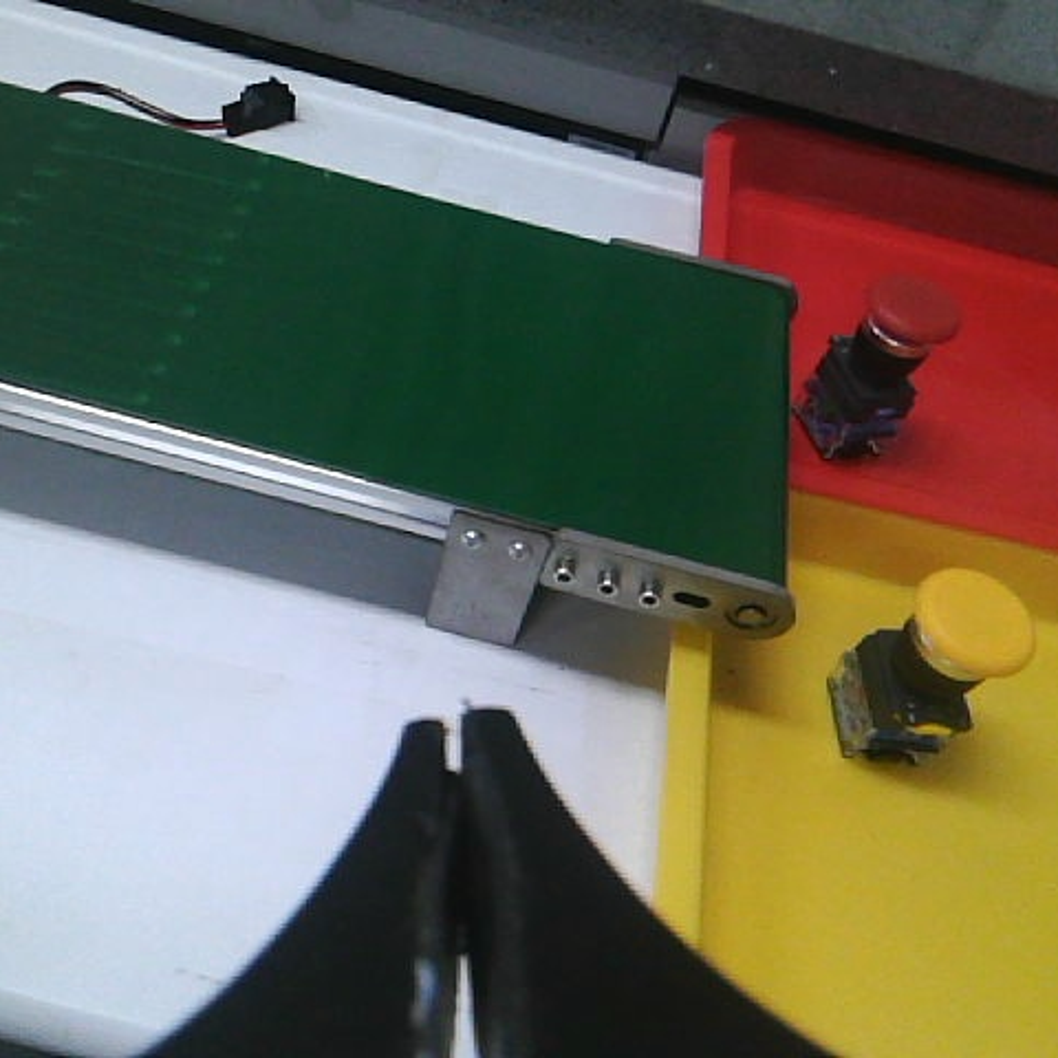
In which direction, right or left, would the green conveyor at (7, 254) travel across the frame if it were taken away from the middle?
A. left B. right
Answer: A
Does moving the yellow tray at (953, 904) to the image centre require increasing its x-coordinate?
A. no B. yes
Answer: A
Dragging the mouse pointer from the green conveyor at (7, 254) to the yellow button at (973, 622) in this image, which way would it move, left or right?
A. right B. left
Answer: A
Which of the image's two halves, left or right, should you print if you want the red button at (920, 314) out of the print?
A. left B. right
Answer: A
